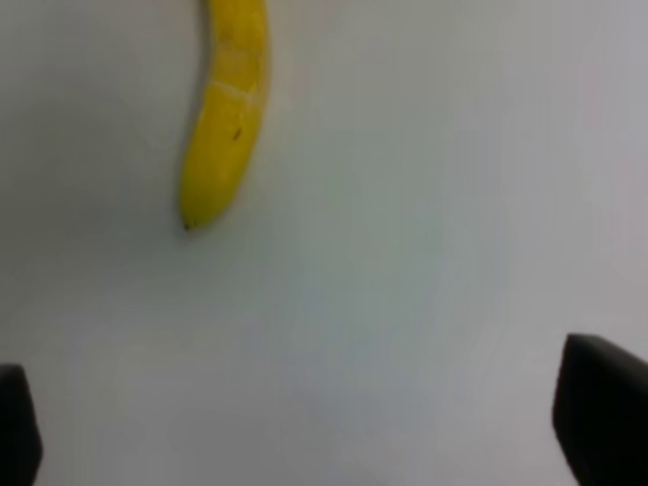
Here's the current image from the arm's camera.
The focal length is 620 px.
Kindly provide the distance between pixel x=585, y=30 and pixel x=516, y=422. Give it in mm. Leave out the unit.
234
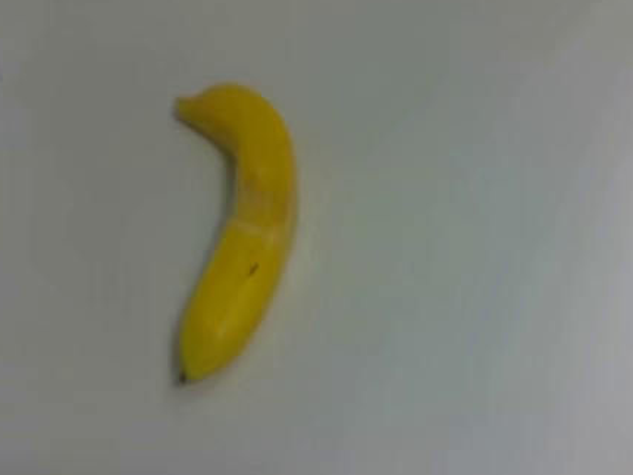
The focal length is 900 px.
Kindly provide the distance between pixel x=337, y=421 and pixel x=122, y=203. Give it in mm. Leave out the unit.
168
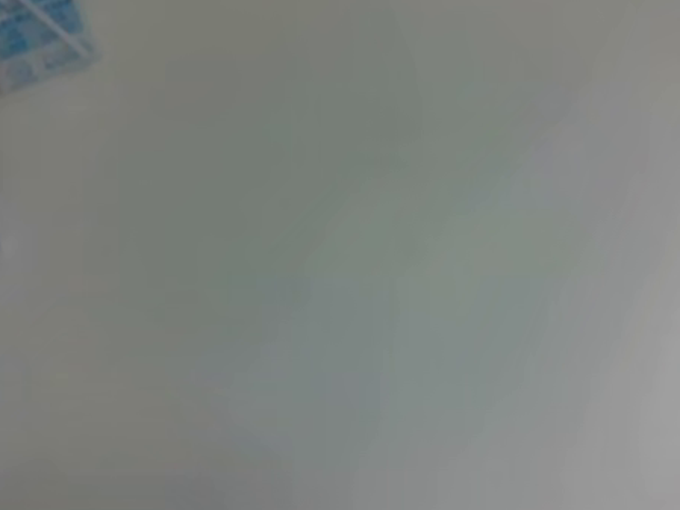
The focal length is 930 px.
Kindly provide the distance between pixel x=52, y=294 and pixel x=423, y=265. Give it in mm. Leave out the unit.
178
